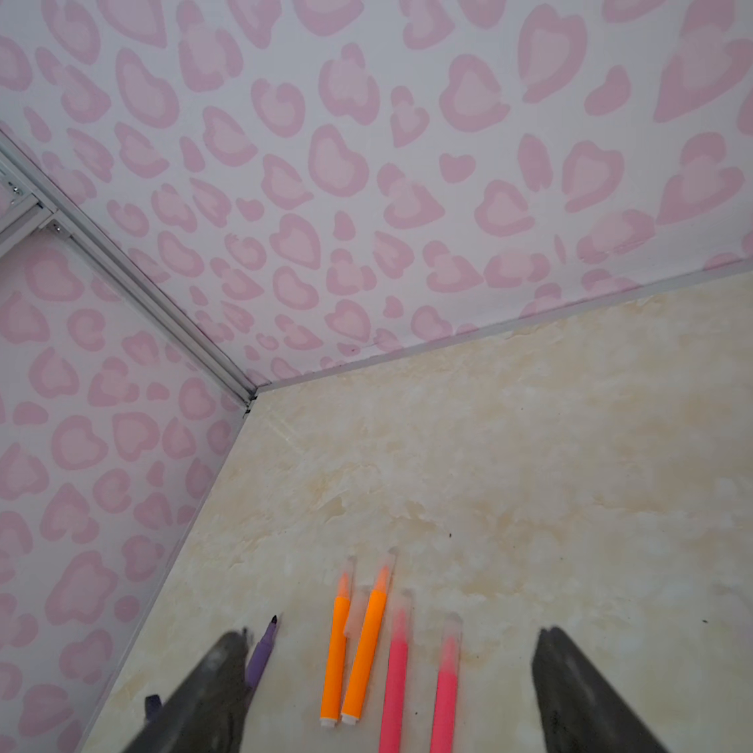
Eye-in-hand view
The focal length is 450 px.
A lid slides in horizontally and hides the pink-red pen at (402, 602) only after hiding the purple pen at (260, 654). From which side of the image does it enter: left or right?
left
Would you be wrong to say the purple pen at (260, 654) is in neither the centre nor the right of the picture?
no
